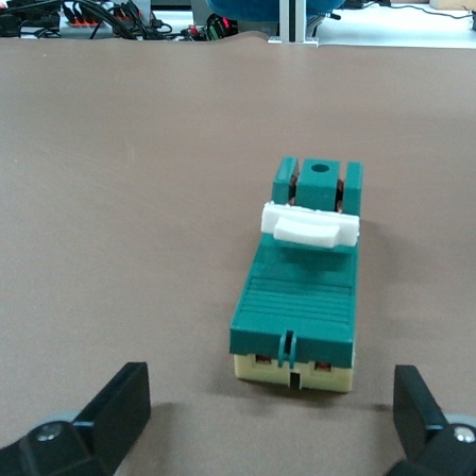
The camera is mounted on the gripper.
width of the load switch (mm)? Format: JSON
Answer: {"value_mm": 42}
Say the depth of the load switch. I need it in mm. Format: JSON
Answer: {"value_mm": 156}
